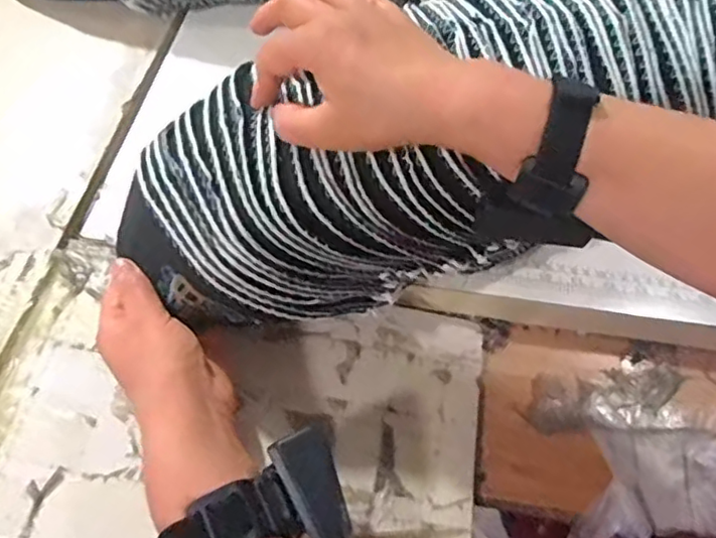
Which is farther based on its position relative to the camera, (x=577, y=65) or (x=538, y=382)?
(x=538, y=382)

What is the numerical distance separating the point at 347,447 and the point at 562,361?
0.184m

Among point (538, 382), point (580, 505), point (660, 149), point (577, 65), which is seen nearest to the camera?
point (660, 149)

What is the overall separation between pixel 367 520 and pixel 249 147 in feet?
0.847

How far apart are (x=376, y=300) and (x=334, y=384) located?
72mm

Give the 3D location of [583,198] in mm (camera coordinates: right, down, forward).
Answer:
(122, -38, 326)

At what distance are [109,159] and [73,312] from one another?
14.1cm

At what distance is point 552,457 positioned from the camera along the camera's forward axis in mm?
449

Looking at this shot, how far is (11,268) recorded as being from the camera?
1.579 ft

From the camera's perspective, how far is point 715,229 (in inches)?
11.96

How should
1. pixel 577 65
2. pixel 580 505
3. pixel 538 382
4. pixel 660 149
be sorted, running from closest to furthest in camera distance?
pixel 660 149, pixel 577 65, pixel 580 505, pixel 538 382

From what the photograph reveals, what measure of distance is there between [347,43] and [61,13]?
16.26 inches

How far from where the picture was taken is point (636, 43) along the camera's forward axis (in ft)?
1.296

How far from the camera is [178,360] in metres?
0.401

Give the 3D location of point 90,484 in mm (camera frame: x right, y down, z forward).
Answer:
(-171, 138, 424)

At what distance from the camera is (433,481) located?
0.440m

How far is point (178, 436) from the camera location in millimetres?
376

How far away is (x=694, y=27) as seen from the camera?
1.334ft

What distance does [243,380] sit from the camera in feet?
1.523

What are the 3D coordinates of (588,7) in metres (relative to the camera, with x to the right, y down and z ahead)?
(0.154, -0.175, 0.398)

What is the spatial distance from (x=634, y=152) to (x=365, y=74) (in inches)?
5.81

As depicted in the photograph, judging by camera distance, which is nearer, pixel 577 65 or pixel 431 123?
pixel 431 123
